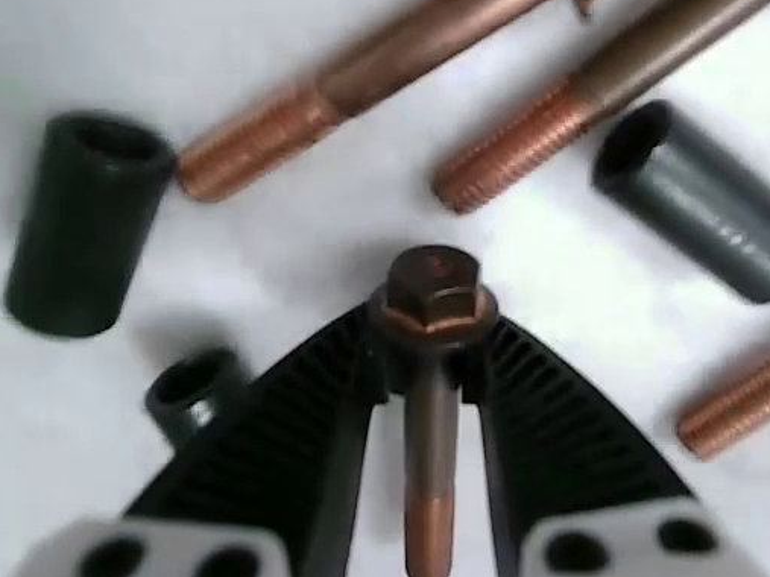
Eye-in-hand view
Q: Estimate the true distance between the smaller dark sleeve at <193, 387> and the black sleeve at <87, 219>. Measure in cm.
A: 3.9
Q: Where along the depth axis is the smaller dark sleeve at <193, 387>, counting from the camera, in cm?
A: 12.9
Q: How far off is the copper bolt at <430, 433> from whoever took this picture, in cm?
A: 11.9
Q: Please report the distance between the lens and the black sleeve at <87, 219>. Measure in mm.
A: 108
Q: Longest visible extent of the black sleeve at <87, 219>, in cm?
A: 3.7
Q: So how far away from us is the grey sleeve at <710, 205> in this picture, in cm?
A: 10.6
